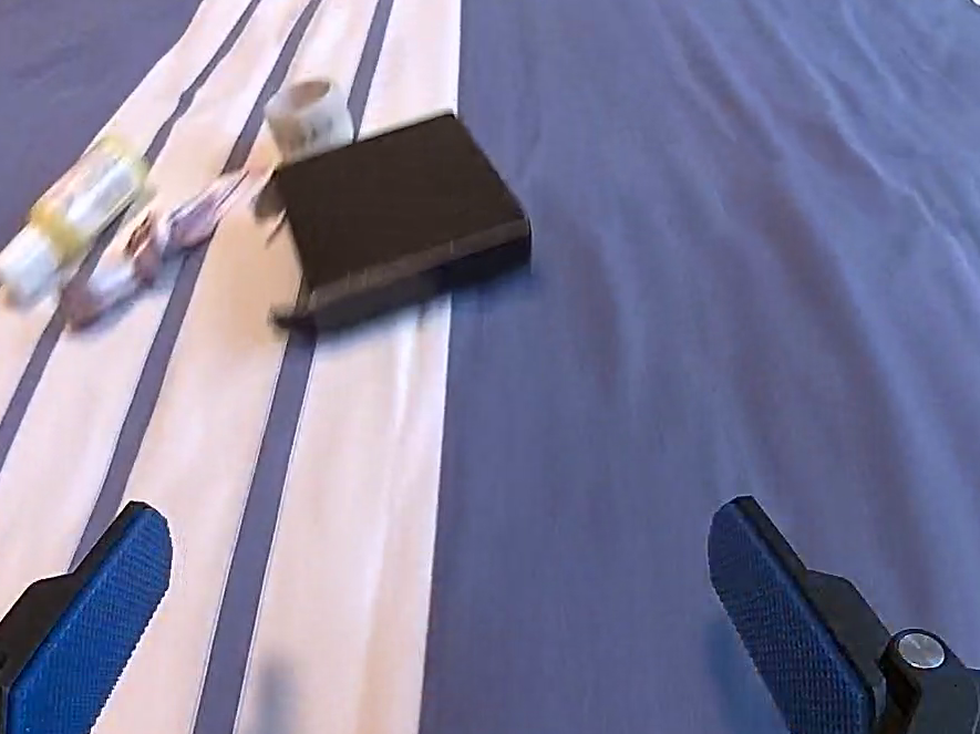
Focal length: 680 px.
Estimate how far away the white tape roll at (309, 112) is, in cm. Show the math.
True size ≈ 3.4 cm
Opposite edges: (269, 128), (347, 104)
Size in the image = √((347 − 269)² + (128 − 104)²) = 82 px
Distance = focal length × true size ÷ size in the image = 680 × 3.4 ÷ 82 = 28.2 cm
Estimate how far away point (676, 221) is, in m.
0.23
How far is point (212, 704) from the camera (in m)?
0.14
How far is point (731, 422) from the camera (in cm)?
17.4
